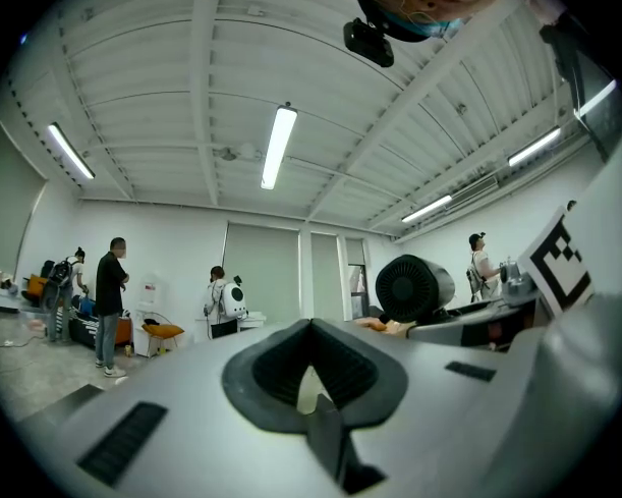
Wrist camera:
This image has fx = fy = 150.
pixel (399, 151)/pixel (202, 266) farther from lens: Pixel (202, 266)
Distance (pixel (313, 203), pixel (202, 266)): 2.39 meters
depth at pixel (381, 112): 1.24 meters
